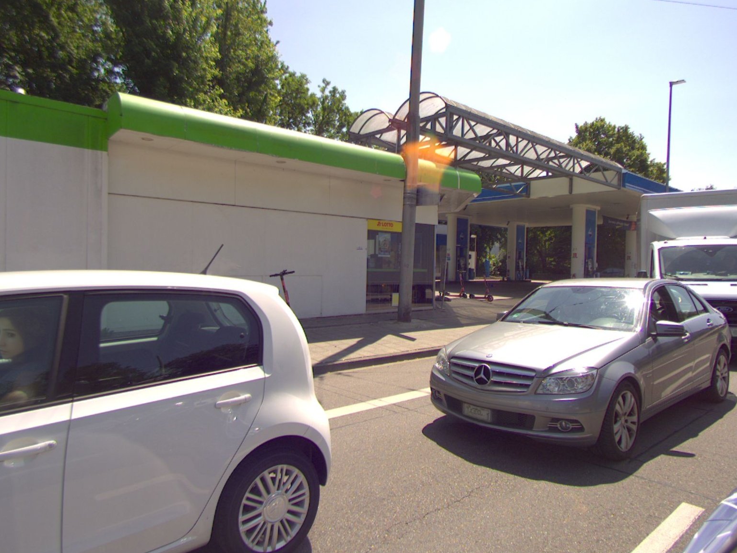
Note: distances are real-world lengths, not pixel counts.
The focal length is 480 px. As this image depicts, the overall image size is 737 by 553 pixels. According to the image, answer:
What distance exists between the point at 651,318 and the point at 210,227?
25.3 feet

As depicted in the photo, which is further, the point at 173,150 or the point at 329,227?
the point at 329,227

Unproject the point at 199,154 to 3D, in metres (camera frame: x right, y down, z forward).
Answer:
(-3.36, -2.33, 9.29)

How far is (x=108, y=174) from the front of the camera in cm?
822

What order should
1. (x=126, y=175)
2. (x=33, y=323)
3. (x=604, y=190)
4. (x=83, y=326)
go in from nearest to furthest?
(x=33, y=323) → (x=83, y=326) → (x=126, y=175) → (x=604, y=190)

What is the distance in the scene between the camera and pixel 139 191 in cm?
857

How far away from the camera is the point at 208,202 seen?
373 inches

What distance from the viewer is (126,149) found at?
8.40 m

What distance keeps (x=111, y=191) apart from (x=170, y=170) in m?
1.12

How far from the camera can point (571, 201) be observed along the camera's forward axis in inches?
1033

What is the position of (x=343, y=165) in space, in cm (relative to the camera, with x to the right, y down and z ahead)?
(-55, -230, 1020)

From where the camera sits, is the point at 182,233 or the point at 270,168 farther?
the point at 270,168

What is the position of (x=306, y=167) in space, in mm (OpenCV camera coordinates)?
(-1414, -2385, 10752)

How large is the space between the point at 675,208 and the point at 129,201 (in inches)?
448

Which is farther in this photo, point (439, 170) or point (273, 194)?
point (439, 170)

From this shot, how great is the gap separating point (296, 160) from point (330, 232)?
2.30 m

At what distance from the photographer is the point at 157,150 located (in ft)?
28.7

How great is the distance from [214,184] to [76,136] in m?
2.54

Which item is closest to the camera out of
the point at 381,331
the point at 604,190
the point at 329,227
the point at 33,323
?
the point at 33,323

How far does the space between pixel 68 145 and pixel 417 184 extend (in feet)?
27.6

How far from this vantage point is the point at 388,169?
436 inches

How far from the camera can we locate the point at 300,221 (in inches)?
430

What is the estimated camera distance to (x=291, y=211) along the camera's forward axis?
10785 millimetres
